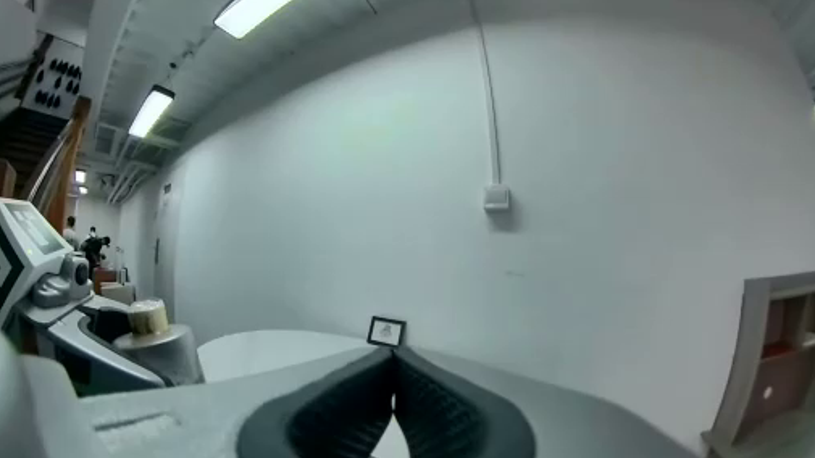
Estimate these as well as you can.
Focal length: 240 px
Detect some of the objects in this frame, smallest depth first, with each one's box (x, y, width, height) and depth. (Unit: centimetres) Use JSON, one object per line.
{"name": "white wall socket box", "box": [484, 184, 26, 29], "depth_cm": 79.2}
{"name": "small black picture frame", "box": [366, 316, 41, 32], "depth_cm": 94.0}

